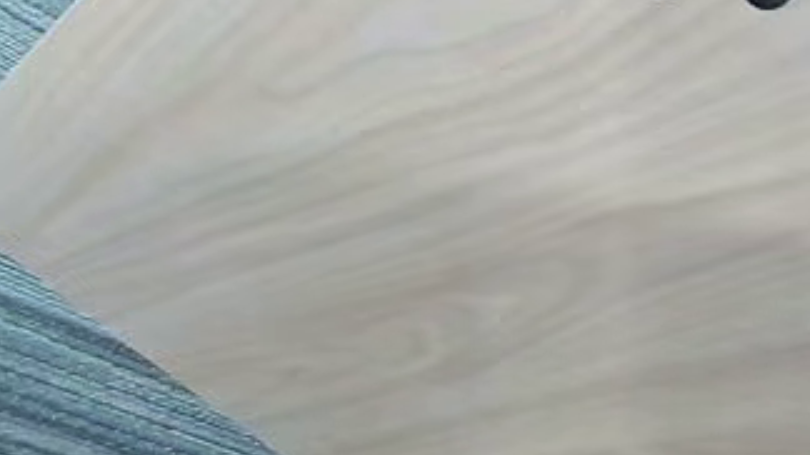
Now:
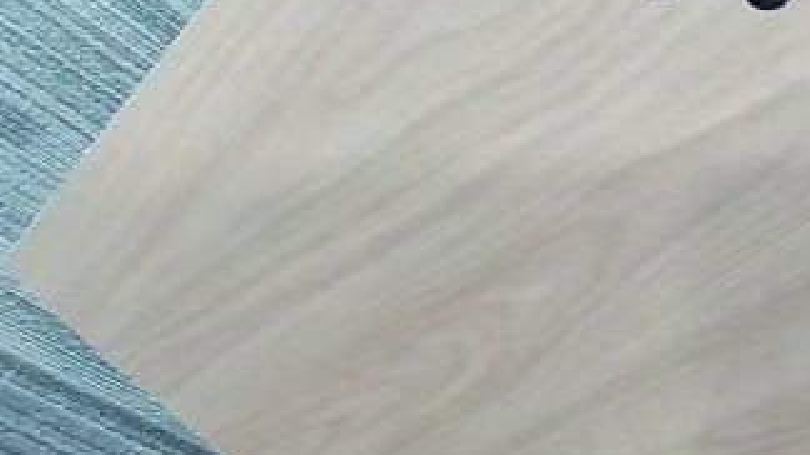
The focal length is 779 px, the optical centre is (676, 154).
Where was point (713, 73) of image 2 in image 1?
[726, 137]
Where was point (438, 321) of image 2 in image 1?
[399, 308]
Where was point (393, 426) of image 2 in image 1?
[350, 383]
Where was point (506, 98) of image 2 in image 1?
[482, 120]
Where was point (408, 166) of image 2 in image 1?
[367, 166]
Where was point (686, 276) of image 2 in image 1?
[669, 316]
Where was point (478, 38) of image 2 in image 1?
[452, 54]
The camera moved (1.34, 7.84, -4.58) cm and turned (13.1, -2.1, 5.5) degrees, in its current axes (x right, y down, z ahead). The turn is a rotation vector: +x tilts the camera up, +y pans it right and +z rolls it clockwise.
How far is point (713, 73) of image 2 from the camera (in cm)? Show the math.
Same point in image 1: (726, 137)
Lens distortion: small
Corrected for the turn = (726, 137) rotated by (-13.1, 2.1, -5.5) degrees = (763, 311)
Shift in y = 311 - 73 = 238 px
Pixels from centre = 311 - 154 = 157 px
Depth = (focal length · move down - pixels from centre · move ahead) / shift = (779 · 7.84 - 157 · (-4.58)) / 238 = (6107.36 - (-719.06)) / 238 = 6826.42 / 238 = 28.7 cm
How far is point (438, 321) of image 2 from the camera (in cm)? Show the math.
Same point in image 1: (399, 308)
Lens distortion: small
Corrected for the turn = (399, 308) rotated by (-13.1, 2.1, -5.5) degrees = (436, 529)
Shift in y = 529 - 321 = 208 px
Pixels from centre = 529 - 154 = 375 px
Depth = (focal length · move down - pixels from centre · move ahead) / shift = (779 · 7.84 - 375 · (-4.58)) / 208 = (6107.36 - (-1717.5)) / 208 = 7824.86 / 208 = 37.6 cm
